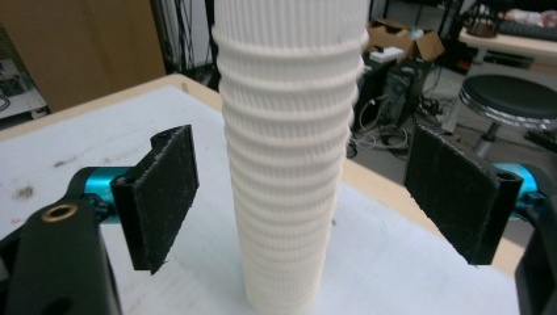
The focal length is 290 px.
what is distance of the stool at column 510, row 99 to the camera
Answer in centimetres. 91.3 cm
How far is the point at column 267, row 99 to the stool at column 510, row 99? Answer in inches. 43.2 in
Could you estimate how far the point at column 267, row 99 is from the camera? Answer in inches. 5.2 in
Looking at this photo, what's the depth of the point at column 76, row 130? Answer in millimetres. 537 mm
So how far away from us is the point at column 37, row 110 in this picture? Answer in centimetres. 174.2 cm
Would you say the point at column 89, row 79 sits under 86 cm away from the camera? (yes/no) No
